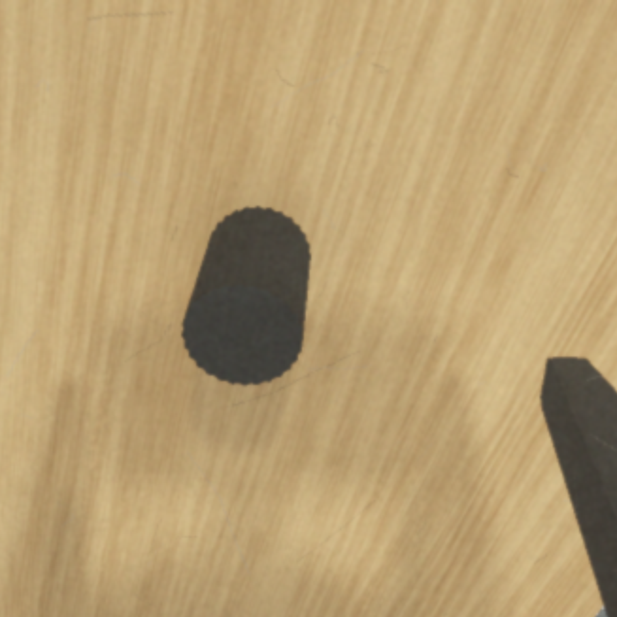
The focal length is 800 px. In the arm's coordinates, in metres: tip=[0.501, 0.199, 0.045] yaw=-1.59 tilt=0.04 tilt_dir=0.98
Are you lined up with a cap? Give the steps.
Cap: at (250, 299)
Going straight down, the gripper lands at: (284, 209)
Offset right in the picture: about -0.003 m
Offset up in the picture: about -0.002 m
Picture right, in the arm's axes = (cos(yaw), sin(yaw)) = (cos(-1.59), sin(-1.59)) = (-0.019, -1.000)
Picture up, in the arm's axes = (-sin(yaw), cos(yaw)) = (1.000, -0.019)
Move = offset right * picture right + offset up * picture up = -0.003 * (-0.019, -1.000) + (-0.002) * (1.000, -0.019) = (-0.002, 0.003) m
Target = tip + move = (0.501, 0.199) + (-0.002, 0.003) = (0.499, 0.202) m
Length of the move = sqrt((-0.002)^2 + 0.003^2) = 0.004 m
Lined up (within 0.02 m)? 0.004 < 0.02, so yes
